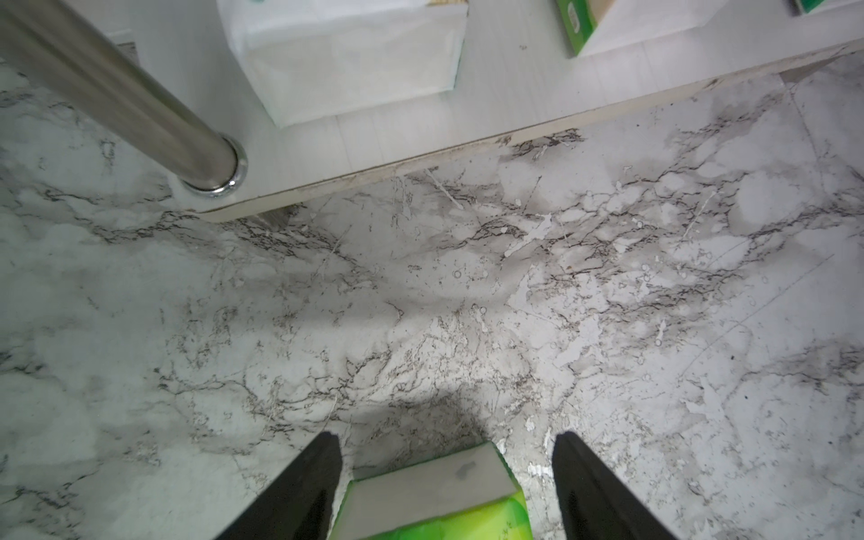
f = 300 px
For the TCP to aim directly at the outer white pack at (328, 57), the required in-plane correction is 4 centimetres to the left and 10 centimetres up.
The remaining forward travel before the fingers are even with the outer white pack at (328, 57) is 7 centimetres.
